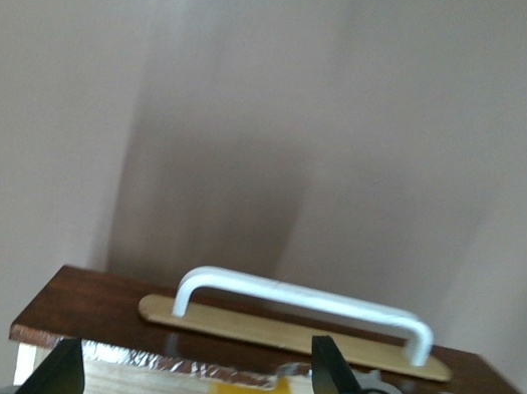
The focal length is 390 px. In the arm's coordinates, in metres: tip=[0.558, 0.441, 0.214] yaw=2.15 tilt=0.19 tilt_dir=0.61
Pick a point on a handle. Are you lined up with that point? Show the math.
Handle: pixel (213, 277)
Where the gripper would land: (202, 272)
Error right in the picture ≈ 0.006 m
Error up in the picture ≈ -0.004 m
Picture right, in the arm's axes = (cos(yaw), sin(yaw)) = (cos(2.15), sin(2.15)) = (-0.547, 0.837)
Picture up, in the arm's axes = (-sin(yaw), cos(yaw)) = (-0.837, -0.547)
Move = error right × picture right + error up × picture up = 0.006 × (-0.547, 0.837) + (-0.004) × (-0.837, -0.547) = (0.000, 0.007) m
Goal = tip + move = (0.558, 0.441) + (0.000, 0.007) = (0.558, 0.448) m
Length of the move = √(0.000² + 0.007²) = 0.007 m
Lined up (within 0.02 m)? 0.007 < 0.02, so yes
